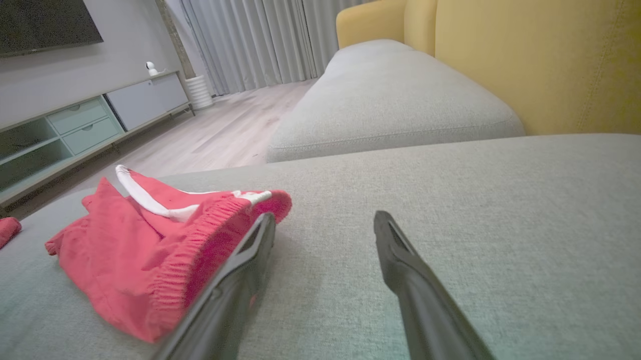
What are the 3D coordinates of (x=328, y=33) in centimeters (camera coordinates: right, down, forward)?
(9.5, -214.7, 313.3)

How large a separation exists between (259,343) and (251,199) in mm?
88

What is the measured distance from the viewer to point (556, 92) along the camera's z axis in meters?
0.429

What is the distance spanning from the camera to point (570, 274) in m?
0.145

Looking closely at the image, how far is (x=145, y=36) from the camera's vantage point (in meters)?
2.664

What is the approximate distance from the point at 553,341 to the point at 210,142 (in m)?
2.056

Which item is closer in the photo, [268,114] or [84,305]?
[84,305]

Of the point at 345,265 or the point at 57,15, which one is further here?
the point at 57,15

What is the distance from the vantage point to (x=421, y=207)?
219 millimetres

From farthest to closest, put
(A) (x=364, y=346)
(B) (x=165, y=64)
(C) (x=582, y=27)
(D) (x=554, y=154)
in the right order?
(B) (x=165, y=64)
(C) (x=582, y=27)
(D) (x=554, y=154)
(A) (x=364, y=346)

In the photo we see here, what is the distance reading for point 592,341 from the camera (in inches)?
4.56

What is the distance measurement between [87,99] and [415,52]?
87.87 inches

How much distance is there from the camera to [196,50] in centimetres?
345.1

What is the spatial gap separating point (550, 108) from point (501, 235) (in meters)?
0.448

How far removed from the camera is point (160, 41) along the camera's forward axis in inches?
113.10

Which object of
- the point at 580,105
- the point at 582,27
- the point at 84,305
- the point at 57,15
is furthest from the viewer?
the point at 57,15

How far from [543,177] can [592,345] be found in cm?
16.6

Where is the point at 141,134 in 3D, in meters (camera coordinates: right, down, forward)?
(-1.893, -0.701, 2.573)

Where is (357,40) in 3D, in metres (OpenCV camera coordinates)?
(0.365, -1.584, 2.415)

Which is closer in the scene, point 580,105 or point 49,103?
point 580,105

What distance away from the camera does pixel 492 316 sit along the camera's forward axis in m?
0.135

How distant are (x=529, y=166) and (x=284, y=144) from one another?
44.1cm

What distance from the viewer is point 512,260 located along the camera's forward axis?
0.161 m
